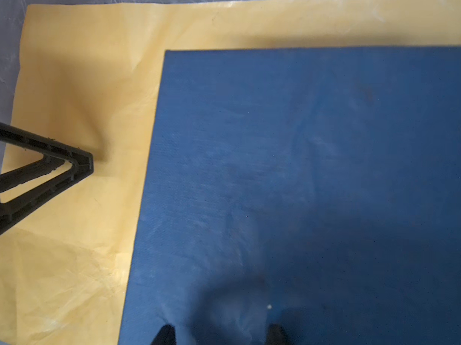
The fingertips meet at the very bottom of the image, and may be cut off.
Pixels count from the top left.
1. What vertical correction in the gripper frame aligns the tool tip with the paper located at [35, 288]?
down by 7.0 cm
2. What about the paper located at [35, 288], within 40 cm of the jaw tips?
yep
